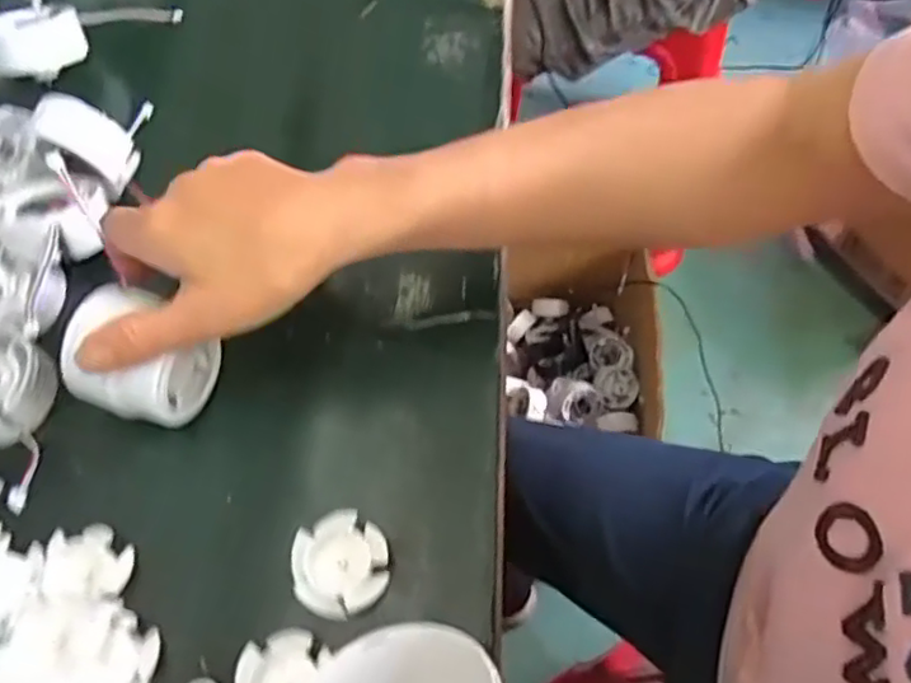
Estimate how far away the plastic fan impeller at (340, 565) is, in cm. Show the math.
Opposite edges: (340, 510), (340, 620)
True size ≈ 4.8 cm
Size in the image = 620 - 510 = 110 px
Focal length ≈ 750 px
Distance from the camera = focal length * true size / size in the image = 750 * 4.8 / 110 = 32.7 cm
